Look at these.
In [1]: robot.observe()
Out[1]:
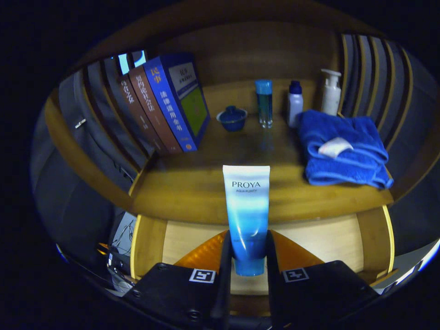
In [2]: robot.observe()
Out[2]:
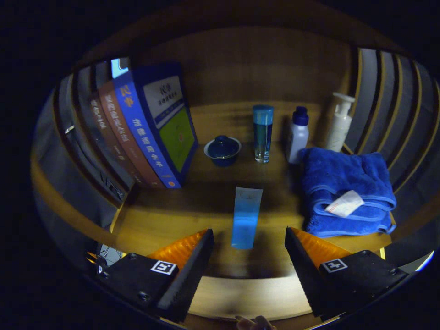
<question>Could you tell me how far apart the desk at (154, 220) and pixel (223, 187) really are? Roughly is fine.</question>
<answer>155 mm</answer>
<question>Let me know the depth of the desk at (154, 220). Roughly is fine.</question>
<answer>250 mm</answer>
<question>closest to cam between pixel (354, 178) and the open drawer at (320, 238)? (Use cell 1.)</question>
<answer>Pixel (354, 178)</answer>
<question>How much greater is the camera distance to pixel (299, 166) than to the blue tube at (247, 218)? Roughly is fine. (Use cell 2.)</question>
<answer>72 mm</answer>
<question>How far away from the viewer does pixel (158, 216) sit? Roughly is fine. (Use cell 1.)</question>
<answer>254 mm</answer>
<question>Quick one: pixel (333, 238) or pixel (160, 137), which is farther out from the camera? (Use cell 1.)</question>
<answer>Pixel (160, 137)</answer>
